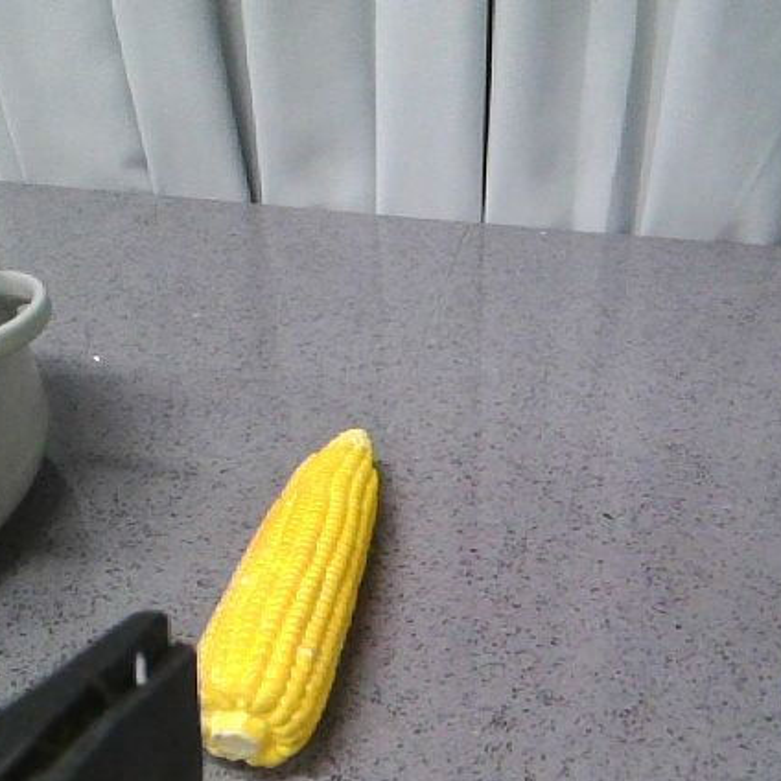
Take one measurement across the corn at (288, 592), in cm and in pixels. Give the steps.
Real size ~ 4.7 cm
Edge pixels: (234, 576), (353, 611)
Size in pixels = sqrt((353 - 234)**2 + (611 - 576)**2) = 124 px
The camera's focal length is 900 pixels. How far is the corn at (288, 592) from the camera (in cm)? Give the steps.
Depth = focal length * real size / size in pixels = 900 * 4.7 / 124 = 34.1 cm
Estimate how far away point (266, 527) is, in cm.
37.6
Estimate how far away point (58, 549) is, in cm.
42.3
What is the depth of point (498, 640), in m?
0.386
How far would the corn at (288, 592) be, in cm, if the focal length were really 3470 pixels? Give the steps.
Depth = focal length * real size / size in pixels = 3470 * 4.7 / 124 = 131.5 cm
